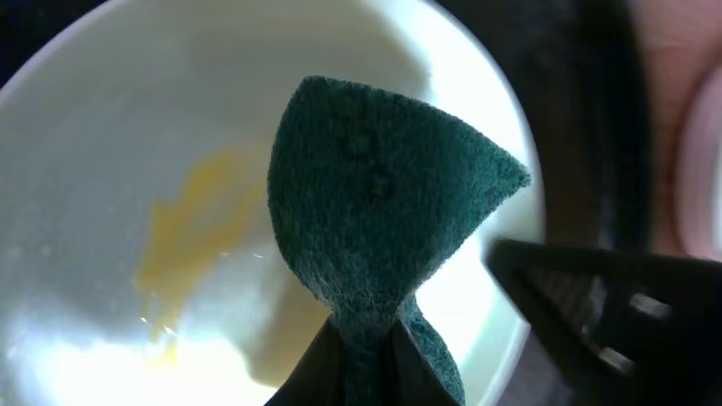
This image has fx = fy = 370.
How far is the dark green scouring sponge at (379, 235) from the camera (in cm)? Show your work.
Actual size ≈ 5.5 cm
Opposite edges: (347, 345), (419, 102)
Size in the image = √((419 − 347)² + (345 − 102)²) = 253 px
Distance from the camera = focal length × actual size / size in the image = 370 × 5.5 / 253 = 8.0 cm
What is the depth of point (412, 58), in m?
0.142
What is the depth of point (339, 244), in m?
0.080
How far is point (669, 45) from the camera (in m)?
0.247
